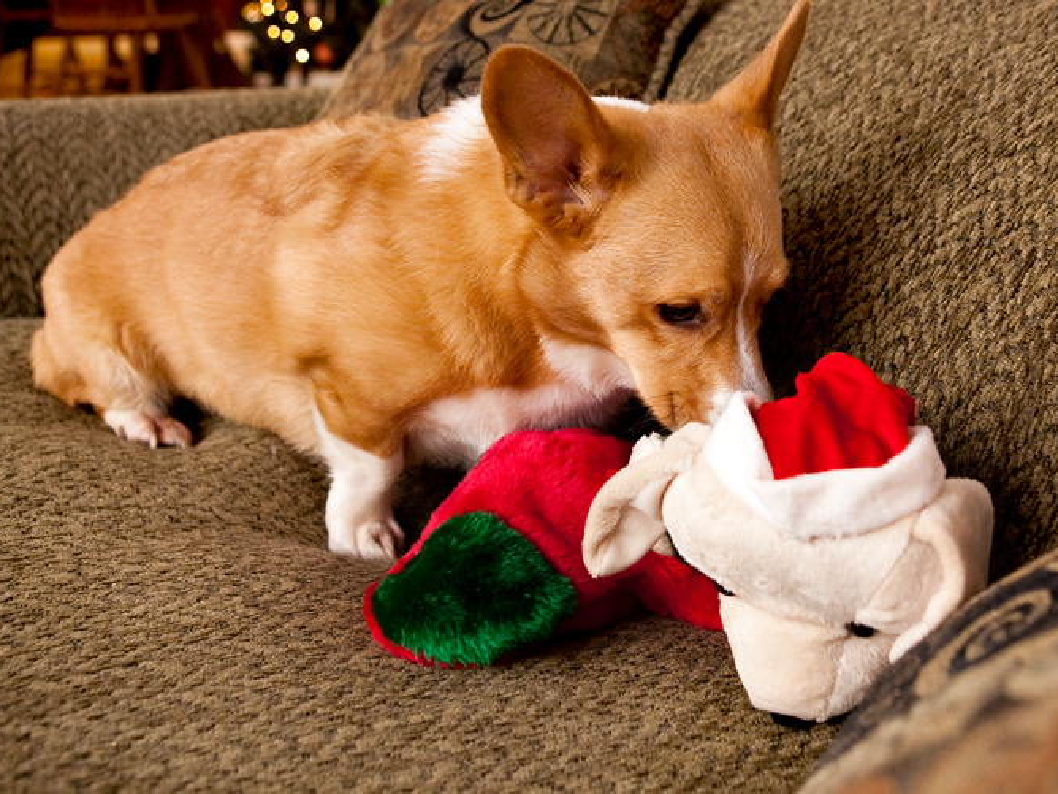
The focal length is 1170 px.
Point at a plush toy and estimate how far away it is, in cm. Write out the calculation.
Location: (702, 526)
Endpoints: (369, 588), (992, 517)
Span in the image = √((992 − 369)² + (588 − 517)²) = 627 px
Actual span ≈ 27.3 cm
Distance from the camera = focal length × actual span / span in the image = 1170 × 27.3 / 627 = 50.9 cm
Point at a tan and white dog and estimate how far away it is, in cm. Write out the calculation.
Location: (431, 278)
Endpoints: (32, 354), (780, 214)
Span in the image = √((780 − 32)² + (354 − 214)²) = 761 px
Actual span ≈ 47.8 cm
Distance from the camera = focal length × actual span / span in the image = 1170 × 47.8 / 761 = 73.5 cm
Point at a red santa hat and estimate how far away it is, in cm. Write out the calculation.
Location: (827, 452)
Endpoints: (704, 449), (938, 455)
Span in the image = √((938 − 704)² + (455 − 449)²) = 234 px
Actual span ≈ 9.8 cm
Distance from the camera = focal length × actual span / span in the image = 1170 × 9.8 / 234 = 49.0 cm
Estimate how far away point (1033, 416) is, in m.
0.55
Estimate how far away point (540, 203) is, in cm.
65.9
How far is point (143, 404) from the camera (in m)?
0.92
